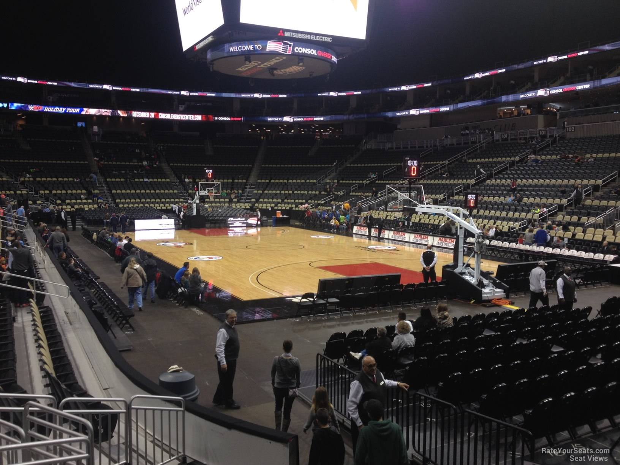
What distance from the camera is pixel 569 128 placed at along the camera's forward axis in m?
36.8

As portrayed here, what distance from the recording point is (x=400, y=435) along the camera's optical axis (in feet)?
13.9

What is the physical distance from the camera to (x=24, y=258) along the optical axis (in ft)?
39.6

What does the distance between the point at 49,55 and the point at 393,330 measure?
47.3 metres

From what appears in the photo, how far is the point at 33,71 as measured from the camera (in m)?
46.0

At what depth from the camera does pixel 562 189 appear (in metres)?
28.0

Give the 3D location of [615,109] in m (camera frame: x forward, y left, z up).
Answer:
(34.00, -20.08, 8.11)

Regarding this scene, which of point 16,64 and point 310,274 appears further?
point 16,64

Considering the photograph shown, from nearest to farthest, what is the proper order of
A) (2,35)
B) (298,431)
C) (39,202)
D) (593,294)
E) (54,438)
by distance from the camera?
(54,438)
(298,431)
(593,294)
(39,202)
(2,35)

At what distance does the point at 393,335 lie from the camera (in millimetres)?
8852

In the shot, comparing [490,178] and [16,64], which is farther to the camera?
[16,64]

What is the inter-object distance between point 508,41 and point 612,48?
12.6 meters

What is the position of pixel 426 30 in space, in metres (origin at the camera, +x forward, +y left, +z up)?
(46.41, -10.42, 18.10)

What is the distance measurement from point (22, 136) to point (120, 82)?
1023cm

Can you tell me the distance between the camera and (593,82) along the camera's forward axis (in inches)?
1303

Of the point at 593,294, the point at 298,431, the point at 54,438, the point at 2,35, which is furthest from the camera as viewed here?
the point at 2,35

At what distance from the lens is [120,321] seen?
37.0 ft

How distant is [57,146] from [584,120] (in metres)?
42.8

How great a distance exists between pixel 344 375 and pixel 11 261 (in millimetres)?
8999

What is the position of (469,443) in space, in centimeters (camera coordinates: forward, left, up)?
(529, -163, -216)

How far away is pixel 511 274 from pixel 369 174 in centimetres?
2950

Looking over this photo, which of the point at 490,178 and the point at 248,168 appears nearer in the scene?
the point at 490,178

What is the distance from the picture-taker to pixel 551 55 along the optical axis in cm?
3559
